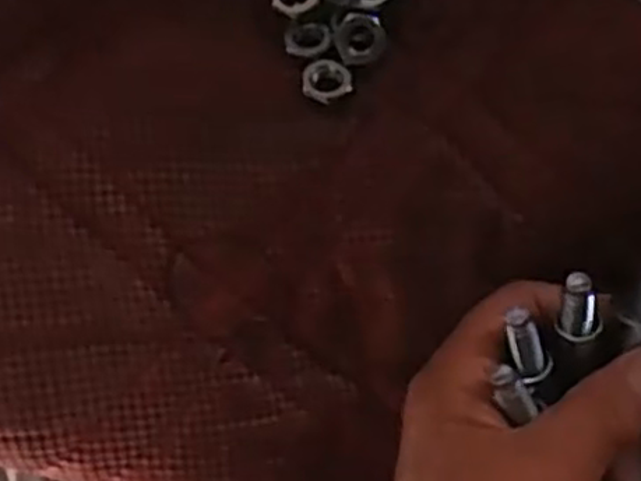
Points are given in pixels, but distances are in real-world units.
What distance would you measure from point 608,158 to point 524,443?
0.097 metres

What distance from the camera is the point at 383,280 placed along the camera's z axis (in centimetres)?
30.1

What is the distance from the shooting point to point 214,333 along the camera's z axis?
306 mm

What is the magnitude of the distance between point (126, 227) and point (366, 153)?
3.14 inches

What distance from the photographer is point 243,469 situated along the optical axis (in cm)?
31.0

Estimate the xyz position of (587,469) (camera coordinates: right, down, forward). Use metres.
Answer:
(0.071, 0.060, 0.241)

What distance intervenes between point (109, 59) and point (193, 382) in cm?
10.9

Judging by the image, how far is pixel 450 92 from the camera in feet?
0.976

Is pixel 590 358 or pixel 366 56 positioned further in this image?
pixel 366 56

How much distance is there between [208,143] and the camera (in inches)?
11.97

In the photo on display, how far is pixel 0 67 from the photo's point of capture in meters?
0.308

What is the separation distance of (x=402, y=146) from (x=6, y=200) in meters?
0.125

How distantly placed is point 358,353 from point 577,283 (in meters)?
0.088

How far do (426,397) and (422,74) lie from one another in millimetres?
106

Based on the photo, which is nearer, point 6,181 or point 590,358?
point 590,358

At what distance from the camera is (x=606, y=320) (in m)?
0.262

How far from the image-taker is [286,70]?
1.005ft

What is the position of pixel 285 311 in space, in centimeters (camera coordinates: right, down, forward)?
(-1.1, 2.3, 30.7)

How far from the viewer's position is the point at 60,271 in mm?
295

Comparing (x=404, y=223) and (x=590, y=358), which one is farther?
(x=404, y=223)

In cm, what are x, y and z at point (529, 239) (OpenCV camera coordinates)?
(6.7, 0.0, 29.5)
